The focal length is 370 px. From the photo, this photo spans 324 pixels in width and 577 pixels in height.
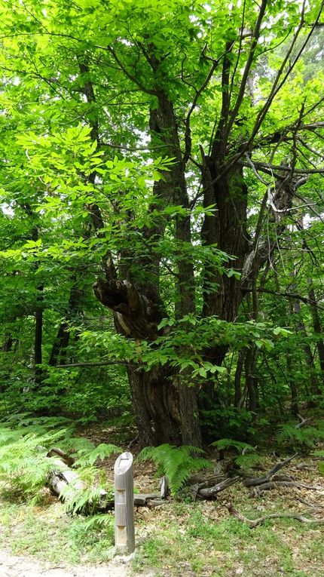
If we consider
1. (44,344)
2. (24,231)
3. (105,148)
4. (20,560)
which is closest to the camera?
(20,560)

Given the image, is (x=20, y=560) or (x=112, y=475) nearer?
(x=20, y=560)

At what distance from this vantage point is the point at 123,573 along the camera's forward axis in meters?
3.07

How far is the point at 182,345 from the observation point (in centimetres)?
462

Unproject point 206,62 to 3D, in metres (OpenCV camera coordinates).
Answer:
(0.56, -2.85, 4.62)

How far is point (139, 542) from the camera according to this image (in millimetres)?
3562

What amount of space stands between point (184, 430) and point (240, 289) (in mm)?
2709

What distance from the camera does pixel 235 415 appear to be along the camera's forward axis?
6.57 m

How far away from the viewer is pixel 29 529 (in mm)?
3826

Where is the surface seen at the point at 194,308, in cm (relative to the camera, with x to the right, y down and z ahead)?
(47, 29, 538)

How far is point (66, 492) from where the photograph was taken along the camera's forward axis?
161 inches

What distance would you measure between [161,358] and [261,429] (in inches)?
185

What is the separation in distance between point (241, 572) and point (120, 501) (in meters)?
1.20

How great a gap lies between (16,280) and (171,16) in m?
5.42

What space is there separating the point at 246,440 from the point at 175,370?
7.12ft

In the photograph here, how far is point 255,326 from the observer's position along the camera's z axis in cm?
423

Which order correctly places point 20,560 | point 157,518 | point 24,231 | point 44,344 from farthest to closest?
point 44,344
point 24,231
point 157,518
point 20,560

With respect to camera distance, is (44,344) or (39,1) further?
(44,344)

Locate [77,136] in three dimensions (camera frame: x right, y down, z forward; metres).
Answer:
(-0.84, -1.50, 3.61)

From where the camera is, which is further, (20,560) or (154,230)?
(154,230)

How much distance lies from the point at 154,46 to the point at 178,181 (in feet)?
5.74

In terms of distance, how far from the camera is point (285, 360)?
31.4 ft

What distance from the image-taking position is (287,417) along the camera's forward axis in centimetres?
835
